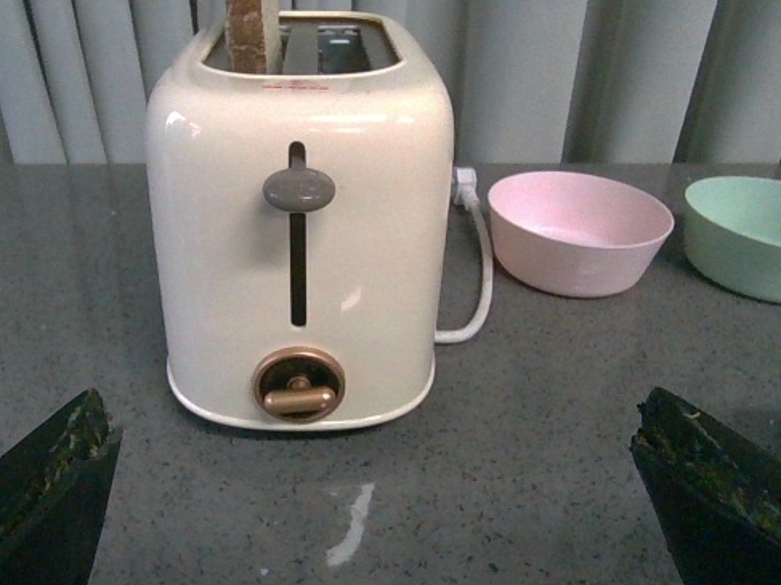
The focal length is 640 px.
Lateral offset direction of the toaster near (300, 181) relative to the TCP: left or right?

Left

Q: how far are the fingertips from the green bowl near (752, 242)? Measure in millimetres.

390 mm

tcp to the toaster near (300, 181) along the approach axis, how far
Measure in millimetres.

118 mm

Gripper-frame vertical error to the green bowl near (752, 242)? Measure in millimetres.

113 mm down

